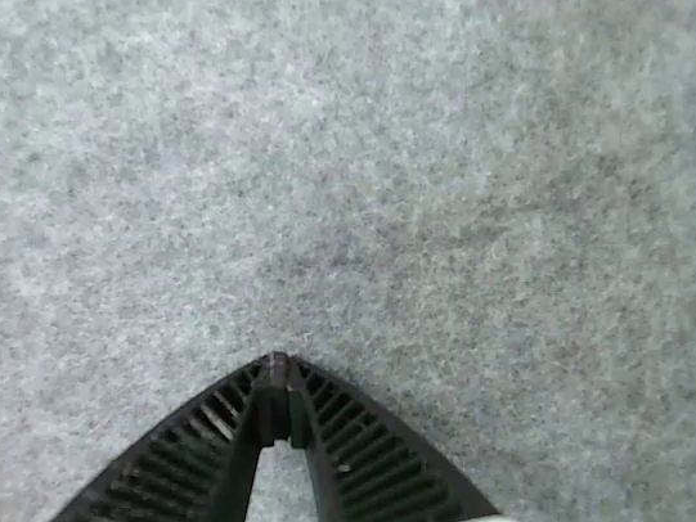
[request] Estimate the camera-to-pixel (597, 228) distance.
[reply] 12.4 cm
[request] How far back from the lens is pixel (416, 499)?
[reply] 8.5 cm
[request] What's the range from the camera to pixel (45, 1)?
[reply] 12.7 cm
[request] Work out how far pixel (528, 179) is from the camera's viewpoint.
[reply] 12.4 cm
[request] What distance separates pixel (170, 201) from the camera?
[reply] 12.6 cm
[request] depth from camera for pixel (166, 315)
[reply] 12.6 cm
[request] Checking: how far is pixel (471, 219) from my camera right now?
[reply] 12.4 cm
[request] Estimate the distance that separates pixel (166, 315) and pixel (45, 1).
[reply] 7.4 cm
